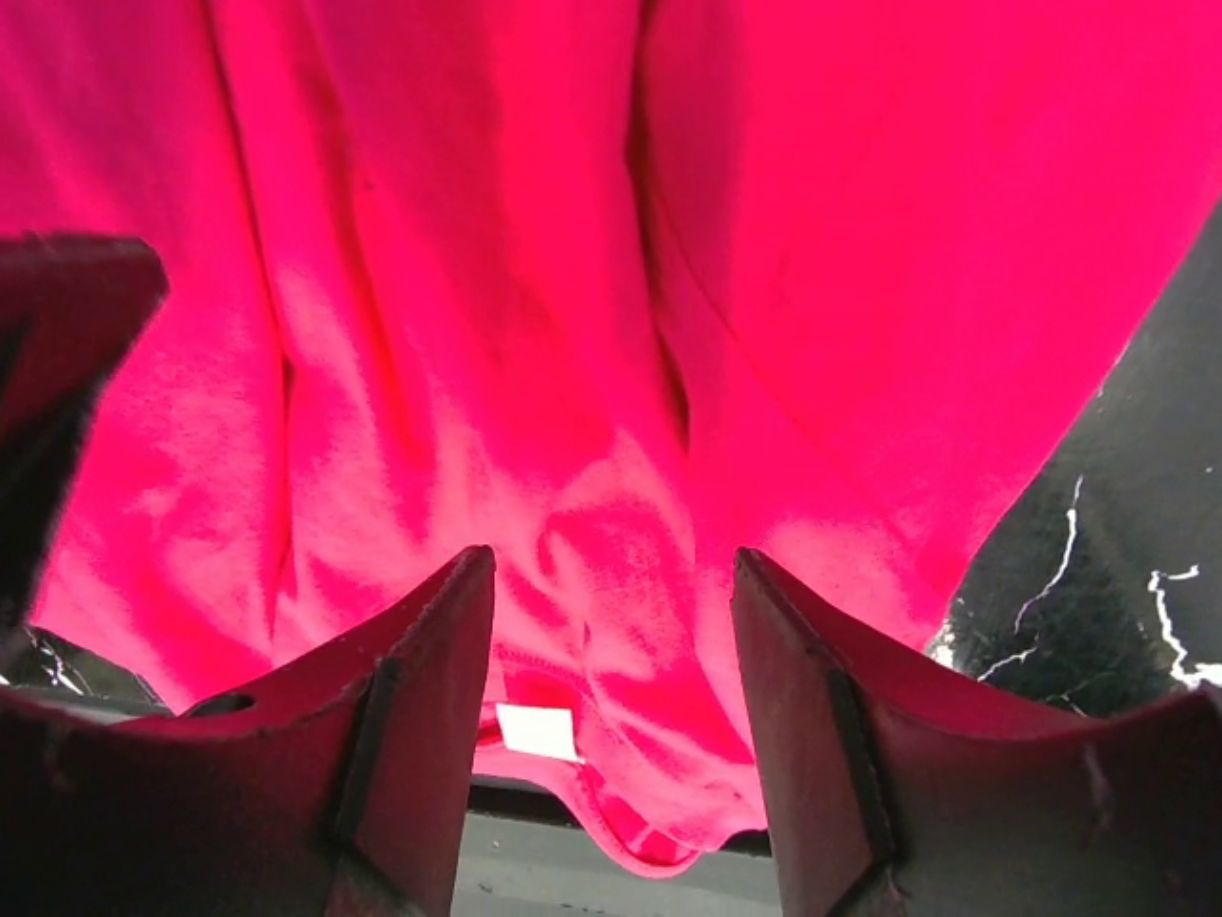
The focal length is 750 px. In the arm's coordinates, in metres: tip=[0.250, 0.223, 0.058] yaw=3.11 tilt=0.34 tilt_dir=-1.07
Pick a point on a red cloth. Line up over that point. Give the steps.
Red cloth: pixel (799, 377)
Where the gripper would land: (633, 480)
Error right in the picture ≈ 0.033 m
Error up in the picture ≈ 0.034 m
Picture right, in the arm's axes = (cos(yaw), sin(yaw)) = (cos(3.11), sin(3.11)) = (-1.000, 0.032)
Picture up, in the arm's axes = (-sin(yaw), cos(yaw)) = (-0.032, -1.000)
Move = error right · picture right + error up · picture up = 0.033 · (-1.000, 0.032) + 0.034 · (-0.032, -1.000) = (-0.034, -0.033) m
Goal = tip + move = (0.250, 0.223) + (-0.034, -0.033) = (0.216, 0.190) m
Length of the move = √((-0.034)² + (-0.033)²) = 0.047 m
Lined up before moving (within 0.02 m)? 0.047 ≥ 0.02, so no
